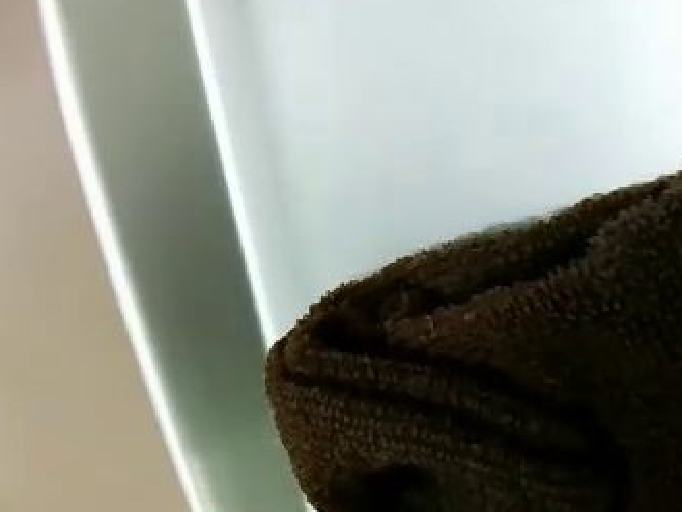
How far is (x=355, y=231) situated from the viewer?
0.145m

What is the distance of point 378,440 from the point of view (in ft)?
0.376

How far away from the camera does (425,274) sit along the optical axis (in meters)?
0.118

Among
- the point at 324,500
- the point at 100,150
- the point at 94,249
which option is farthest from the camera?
the point at 94,249

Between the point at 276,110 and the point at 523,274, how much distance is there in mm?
62

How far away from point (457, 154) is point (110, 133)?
7.2 centimetres

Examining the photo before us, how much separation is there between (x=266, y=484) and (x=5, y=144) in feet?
0.471

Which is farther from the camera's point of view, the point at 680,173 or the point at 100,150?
the point at 100,150

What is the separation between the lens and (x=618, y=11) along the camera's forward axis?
97 mm

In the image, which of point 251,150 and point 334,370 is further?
point 251,150

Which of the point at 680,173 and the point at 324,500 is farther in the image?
the point at 324,500

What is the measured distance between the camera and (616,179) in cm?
10.7

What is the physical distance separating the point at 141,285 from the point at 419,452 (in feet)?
0.252

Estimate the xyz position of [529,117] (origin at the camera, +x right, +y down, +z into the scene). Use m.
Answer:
(0.029, -0.022, 0.113)

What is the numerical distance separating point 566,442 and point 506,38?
0.062 metres

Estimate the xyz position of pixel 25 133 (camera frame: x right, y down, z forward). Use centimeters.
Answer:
(-9.9, -4.0, 22.3)

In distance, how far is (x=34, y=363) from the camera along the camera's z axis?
289mm

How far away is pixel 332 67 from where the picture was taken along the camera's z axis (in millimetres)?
134

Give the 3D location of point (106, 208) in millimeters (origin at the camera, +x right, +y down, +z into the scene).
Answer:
(-49, -11, 153)

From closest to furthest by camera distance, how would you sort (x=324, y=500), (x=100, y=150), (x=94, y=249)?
(x=324, y=500) → (x=100, y=150) → (x=94, y=249)

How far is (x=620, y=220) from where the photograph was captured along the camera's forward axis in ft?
0.336

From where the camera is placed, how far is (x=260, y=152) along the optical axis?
153 mm

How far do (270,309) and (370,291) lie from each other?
0.053 metres
